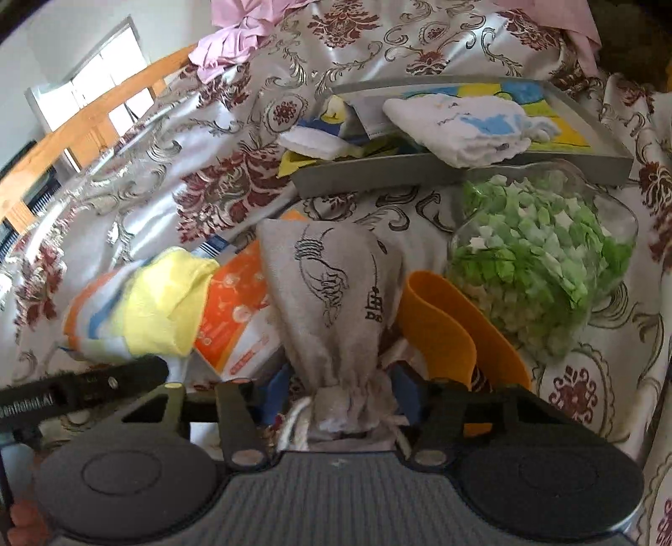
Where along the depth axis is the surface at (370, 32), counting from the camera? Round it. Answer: About 42cm.
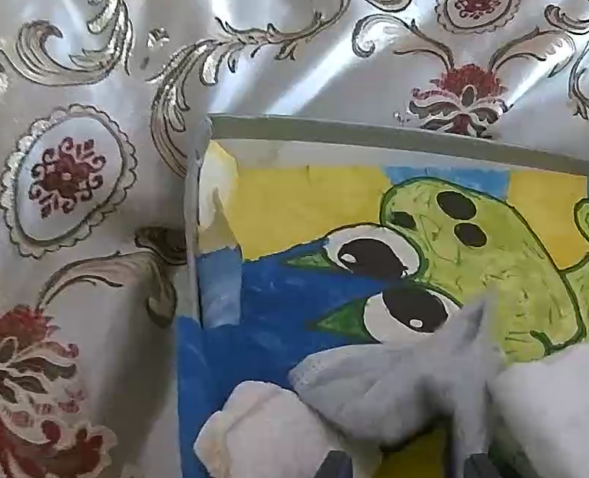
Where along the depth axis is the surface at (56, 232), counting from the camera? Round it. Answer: About 26cm.
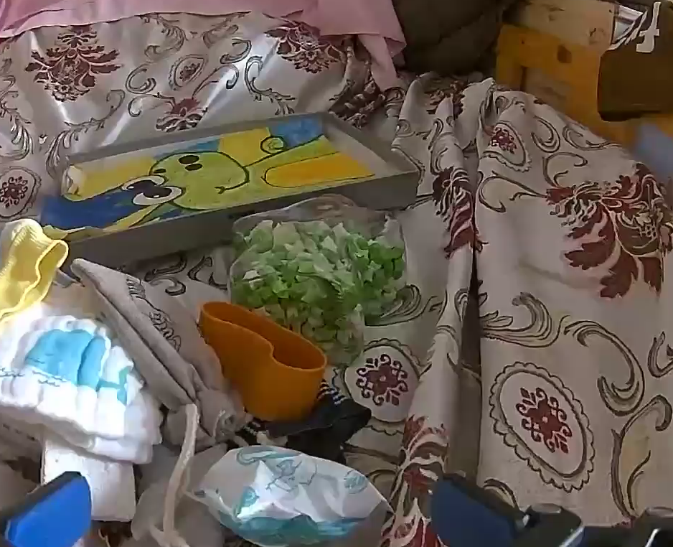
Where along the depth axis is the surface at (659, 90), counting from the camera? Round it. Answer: About 46cm.
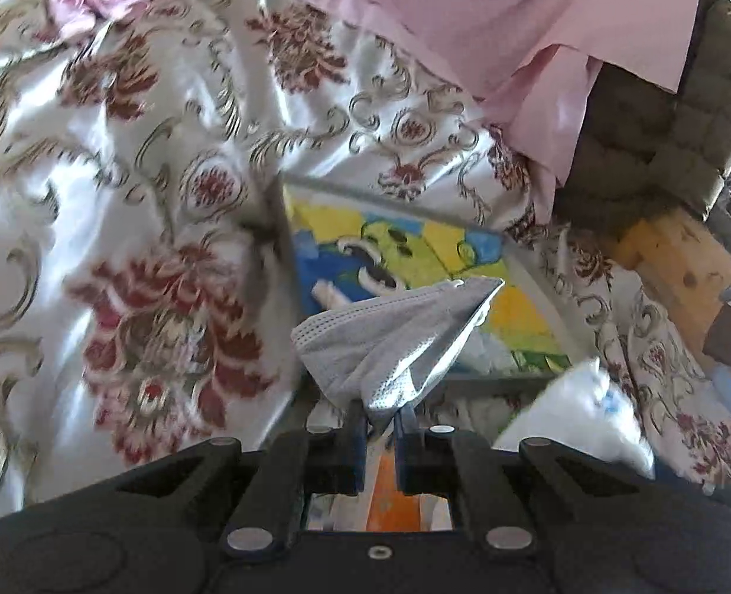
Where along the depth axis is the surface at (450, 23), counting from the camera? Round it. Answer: About 81cm.
